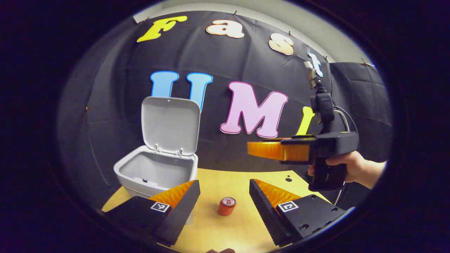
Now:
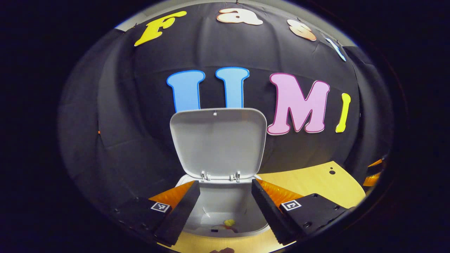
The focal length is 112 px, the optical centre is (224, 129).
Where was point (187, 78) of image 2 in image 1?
[165, 77]
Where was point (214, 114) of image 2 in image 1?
[168, 100]
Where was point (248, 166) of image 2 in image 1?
[189, 145]
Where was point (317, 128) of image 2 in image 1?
[269, 134]
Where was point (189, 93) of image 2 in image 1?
[163, 89]
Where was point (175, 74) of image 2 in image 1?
[158, 72]
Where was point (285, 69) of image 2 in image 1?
[245, 78]
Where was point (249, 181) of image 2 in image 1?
[187, 158]
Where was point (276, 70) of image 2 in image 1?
[236, 78]
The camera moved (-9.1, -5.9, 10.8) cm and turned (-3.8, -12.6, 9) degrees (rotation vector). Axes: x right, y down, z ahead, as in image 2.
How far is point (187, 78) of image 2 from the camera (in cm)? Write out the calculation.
Same point in image 1: (165, 77)
Lens distortion: too large to triangulate
Depth ≈ 39.8 cm
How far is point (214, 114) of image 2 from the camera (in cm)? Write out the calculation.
Same point in image 1: (168, 100)
Lens distortion: too large to triangulate
Depth ≈ 19.7 cm
